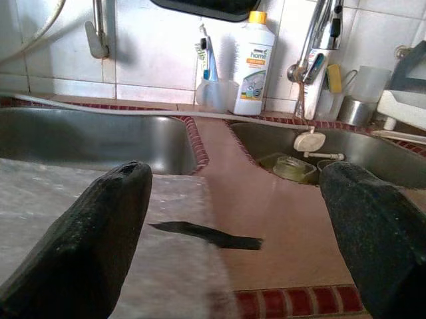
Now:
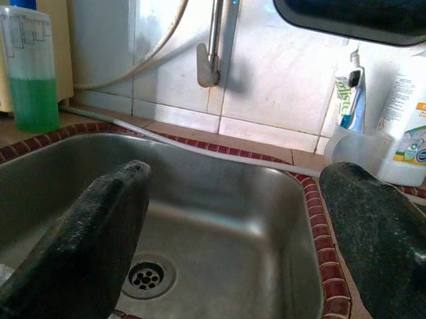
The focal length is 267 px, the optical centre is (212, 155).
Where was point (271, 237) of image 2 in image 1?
[170, 168]
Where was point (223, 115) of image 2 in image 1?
[118, 83]
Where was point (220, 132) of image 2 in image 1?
[118, 97]
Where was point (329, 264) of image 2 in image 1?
[199, 152]
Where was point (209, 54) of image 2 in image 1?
[96, 31]
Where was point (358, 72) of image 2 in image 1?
[204, 38]
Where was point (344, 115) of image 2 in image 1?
[204, 70]
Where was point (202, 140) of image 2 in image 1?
[104, 103]
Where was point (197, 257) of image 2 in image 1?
hidden
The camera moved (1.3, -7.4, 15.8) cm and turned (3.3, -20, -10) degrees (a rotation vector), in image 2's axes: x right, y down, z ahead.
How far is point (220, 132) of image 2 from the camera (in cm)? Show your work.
In image 1: (118, 97)
Lens distortion: small
Corrected for the turn = (118, 97) rotated by (-3.3, 20, 10) degrees = (224, 109)
Disparity in y = 109 − 132 = -23 px
Pixels from centre = 109 − 155 = -46 px
Depth = (focal length × move down − pixels from centre × move ahead) / disparity = (267 × (-7.4) − (-46) × 15.8) / (-23) = (-1975.8 − (-726.8)) / (-23) = -1249 / (-23) = 54.3 cm
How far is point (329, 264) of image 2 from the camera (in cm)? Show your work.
In image 1: (199, 152)
Lens distortion: small
Corrected for the turn = (199, 152) rotated by (-3.3, 20, 10) degrees = (294, 174)
Disparity in y = 174 − 264 = -90 px
Pixels from centre = 174 − 155 = 19 px
Depth = (focal length × move down − pixels from centre × move ahead) / disparity = (267 × (-7.4) − 19 × 15.8) / (-90) = (-1975.8 − 300.2) / (-90) = -2276 / (-90) = 25.3 cm
